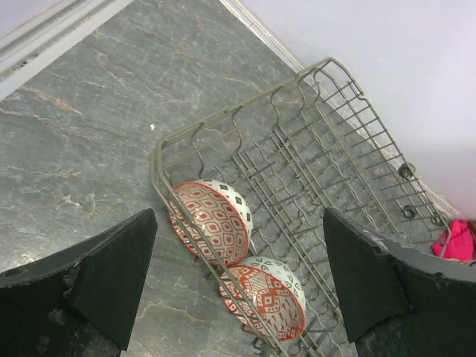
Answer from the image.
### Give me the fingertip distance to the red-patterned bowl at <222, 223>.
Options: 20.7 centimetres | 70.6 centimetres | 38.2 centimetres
20.7 centimetres

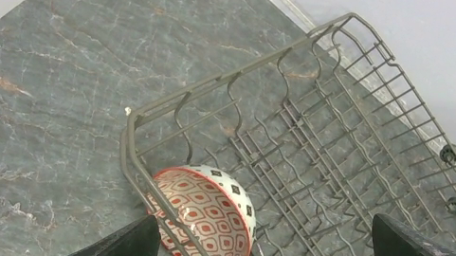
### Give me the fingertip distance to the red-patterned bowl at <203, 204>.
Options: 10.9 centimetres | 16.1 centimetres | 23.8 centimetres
23.8 centimetres

